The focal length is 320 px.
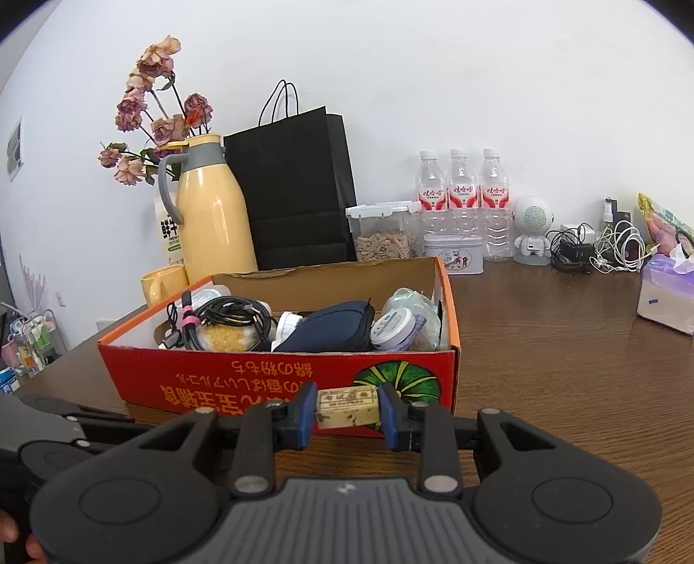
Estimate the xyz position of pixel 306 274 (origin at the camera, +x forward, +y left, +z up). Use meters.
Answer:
(0.423, 0.055, 0.051)

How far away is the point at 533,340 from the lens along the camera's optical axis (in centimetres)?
30.4

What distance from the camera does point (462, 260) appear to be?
0.533 m

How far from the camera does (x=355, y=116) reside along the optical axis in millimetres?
600

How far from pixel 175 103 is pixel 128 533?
1004 mm

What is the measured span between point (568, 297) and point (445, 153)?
38.0 centimetres

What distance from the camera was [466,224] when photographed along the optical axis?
0.580 m

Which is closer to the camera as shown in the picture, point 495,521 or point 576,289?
point 495,521

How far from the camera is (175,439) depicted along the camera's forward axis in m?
0.074

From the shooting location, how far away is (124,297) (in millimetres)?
1015

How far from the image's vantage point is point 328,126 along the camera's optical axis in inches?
20.18

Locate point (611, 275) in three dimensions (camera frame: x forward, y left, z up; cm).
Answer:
(44.6, -48.9, 6.9)

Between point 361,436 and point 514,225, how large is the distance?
0.547 m

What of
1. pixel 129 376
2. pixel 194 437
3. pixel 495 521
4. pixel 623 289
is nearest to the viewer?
pixel 495 521

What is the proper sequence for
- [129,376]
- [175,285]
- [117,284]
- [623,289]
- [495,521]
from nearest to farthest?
[495,521] < [129,376] < [623,289] < [175,285] < [117,284]

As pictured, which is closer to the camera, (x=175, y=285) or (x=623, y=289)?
(x=623, y=289)

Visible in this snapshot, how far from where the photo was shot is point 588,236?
1.625 feet

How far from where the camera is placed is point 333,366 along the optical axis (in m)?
0.194

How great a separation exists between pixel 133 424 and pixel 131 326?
183 millimetres

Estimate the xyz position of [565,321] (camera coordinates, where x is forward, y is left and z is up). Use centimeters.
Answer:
(32.8, -26.4, -1.0)

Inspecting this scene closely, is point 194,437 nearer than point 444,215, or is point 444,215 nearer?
point 194,437

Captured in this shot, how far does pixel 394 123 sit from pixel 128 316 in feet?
2.284

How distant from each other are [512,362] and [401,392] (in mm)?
149
